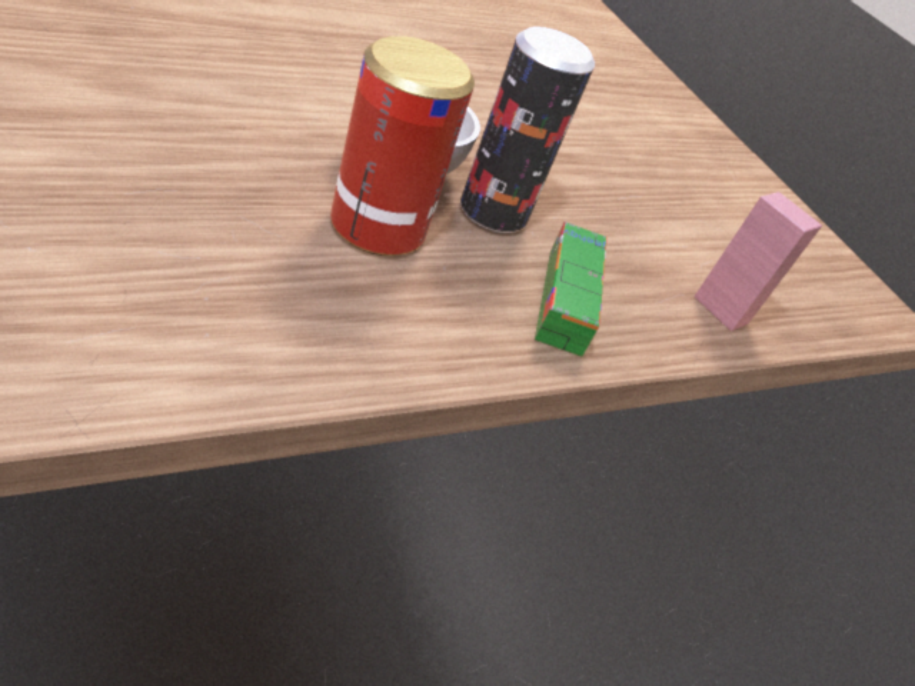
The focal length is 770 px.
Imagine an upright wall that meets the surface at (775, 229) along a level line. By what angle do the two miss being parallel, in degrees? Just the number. 0
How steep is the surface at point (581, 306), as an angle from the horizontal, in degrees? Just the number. 0
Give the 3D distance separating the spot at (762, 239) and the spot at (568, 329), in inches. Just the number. 6.1
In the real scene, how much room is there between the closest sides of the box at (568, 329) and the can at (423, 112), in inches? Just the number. 3.4
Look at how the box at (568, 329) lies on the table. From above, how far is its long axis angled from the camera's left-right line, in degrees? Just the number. 79
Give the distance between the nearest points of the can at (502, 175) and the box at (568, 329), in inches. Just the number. 1.0
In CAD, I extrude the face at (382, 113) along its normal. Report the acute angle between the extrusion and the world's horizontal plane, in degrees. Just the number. 0
